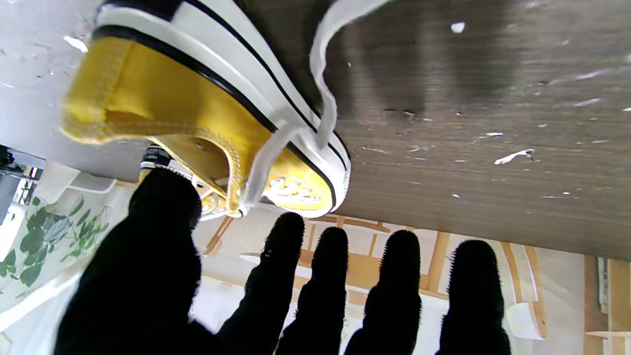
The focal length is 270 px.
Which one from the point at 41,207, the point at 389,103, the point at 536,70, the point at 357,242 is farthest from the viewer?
the point at 41,207

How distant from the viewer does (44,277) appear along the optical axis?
2.232 ft

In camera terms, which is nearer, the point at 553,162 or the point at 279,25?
the point at 279,25

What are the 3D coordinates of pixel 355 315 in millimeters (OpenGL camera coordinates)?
(78, -197, -427)

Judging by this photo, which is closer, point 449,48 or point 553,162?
point 449,48

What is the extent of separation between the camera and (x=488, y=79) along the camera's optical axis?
0.365 feet

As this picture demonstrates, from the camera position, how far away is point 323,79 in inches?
5.41

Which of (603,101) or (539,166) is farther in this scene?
(539,166)

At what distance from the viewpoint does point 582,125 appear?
123 millimetres

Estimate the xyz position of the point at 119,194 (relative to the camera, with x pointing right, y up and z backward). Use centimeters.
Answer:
(-48.9, -0.8, -70.1)

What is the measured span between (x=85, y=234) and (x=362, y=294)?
0.709 metres

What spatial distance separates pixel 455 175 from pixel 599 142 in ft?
0.290

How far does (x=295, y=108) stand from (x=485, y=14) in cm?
8.1

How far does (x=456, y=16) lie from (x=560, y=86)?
5.5cm

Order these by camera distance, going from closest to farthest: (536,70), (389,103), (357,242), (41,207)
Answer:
(536,70), (389,103), (357,242), (41,207)

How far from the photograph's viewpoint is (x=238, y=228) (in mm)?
548

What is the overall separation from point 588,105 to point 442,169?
102 millimetres

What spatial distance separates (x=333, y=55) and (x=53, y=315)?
2.839 ft

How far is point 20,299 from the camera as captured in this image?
678 millimetres

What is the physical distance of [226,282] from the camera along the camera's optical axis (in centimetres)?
51.0

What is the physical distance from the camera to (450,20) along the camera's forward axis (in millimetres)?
91

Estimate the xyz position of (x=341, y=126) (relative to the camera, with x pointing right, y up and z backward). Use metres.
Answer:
(0.024, 0.043, -0.180)

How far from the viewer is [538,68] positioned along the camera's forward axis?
100 mm
